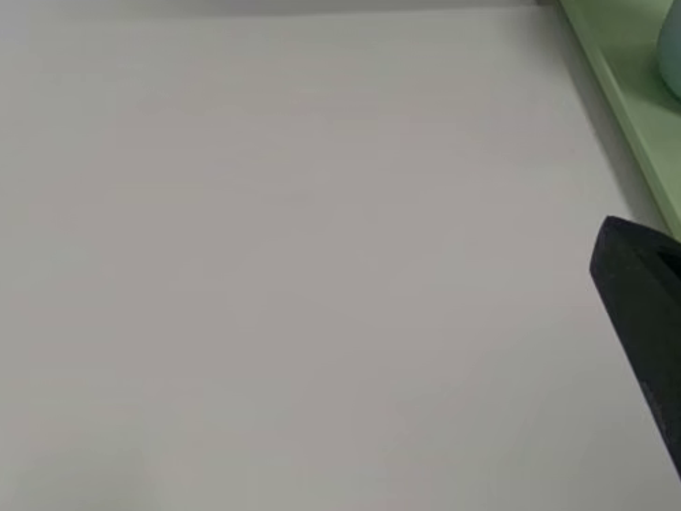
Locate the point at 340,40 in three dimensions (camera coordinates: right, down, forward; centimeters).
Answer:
(-0.2, -10.8, 44.8)

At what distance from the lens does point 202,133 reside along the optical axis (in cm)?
39.7

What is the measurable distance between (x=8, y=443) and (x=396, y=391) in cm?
13.9

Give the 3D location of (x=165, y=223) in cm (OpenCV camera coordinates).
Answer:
(-7.4, -1.3, 36.2)

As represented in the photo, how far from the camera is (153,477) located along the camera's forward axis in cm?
29.1

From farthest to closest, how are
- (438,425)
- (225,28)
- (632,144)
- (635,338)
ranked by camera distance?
(225,28) > (632,144) > (438,425) > (635,338)

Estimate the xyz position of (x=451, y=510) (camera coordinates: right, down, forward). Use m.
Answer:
(0.035, 0.084, 0.297)

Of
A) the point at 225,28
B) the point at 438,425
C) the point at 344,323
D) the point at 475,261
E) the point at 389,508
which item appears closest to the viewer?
the point at 389,508

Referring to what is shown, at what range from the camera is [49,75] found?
412 mm

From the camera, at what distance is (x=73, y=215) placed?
1.177 feet

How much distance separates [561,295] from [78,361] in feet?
0.615

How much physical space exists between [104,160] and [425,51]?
6.68 inches

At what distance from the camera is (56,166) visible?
376mm

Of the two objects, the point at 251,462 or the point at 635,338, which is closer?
the point at 635,338

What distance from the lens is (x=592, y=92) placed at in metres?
0.440

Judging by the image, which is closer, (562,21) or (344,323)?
(344,323)

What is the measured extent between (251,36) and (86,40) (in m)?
0.084

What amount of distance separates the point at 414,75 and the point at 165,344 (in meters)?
0.192

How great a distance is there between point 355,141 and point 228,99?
64mm

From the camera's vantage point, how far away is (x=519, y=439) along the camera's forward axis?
316 millimetres

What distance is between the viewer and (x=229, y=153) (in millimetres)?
391

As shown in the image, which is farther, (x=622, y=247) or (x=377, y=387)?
(x=377, y=387)

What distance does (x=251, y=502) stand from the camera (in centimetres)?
29.0
